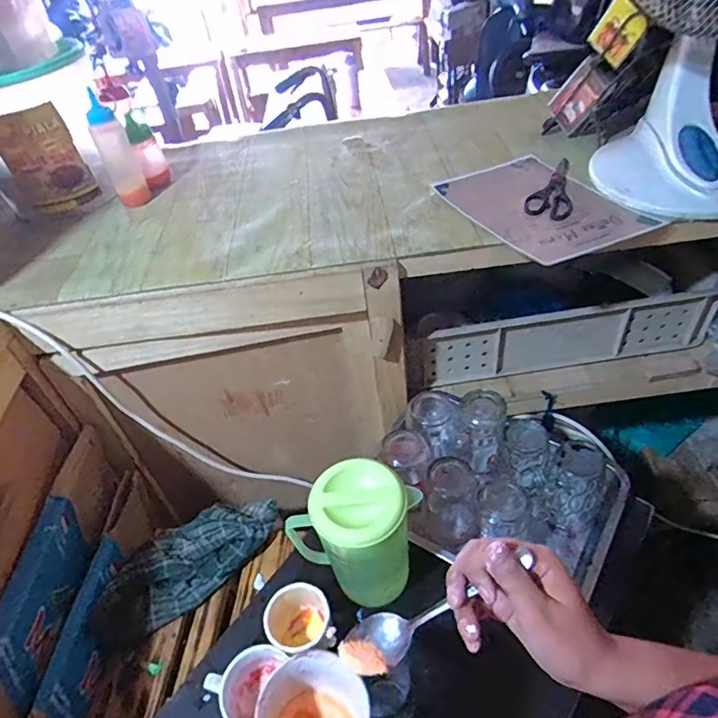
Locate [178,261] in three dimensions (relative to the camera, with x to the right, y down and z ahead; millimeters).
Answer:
(-280, -151, 802)

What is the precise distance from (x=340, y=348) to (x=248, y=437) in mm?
288

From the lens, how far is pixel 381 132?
3.523ft

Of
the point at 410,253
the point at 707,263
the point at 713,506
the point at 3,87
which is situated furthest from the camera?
the point at 713,506

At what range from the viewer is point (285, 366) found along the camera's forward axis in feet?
2.969

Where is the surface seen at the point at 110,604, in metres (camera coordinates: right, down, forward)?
(-0.394, 0.388, 0.820)

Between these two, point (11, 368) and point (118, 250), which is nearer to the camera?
point (11, 368)

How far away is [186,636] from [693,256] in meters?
1.132

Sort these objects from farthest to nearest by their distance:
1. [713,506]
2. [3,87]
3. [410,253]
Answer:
[713,506]
[3,87]
[410,253]

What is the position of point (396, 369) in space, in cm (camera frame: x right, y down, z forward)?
(6.4, 1.8, 88.1)

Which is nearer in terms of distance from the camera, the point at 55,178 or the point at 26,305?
the point at 26,305

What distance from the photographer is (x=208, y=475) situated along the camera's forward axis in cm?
105.5

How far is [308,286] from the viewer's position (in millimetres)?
759

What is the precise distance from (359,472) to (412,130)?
0.744m

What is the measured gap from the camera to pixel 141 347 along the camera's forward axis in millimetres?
829

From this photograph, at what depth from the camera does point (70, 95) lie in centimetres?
85.2

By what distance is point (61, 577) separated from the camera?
0.749 metres

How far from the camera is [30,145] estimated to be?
867mm

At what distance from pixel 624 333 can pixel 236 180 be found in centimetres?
79.9

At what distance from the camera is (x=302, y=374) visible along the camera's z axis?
919 millimetres

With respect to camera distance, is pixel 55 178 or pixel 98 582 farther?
pixel 55 178

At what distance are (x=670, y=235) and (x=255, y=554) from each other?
82.6cm

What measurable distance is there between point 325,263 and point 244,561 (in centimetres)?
50.1
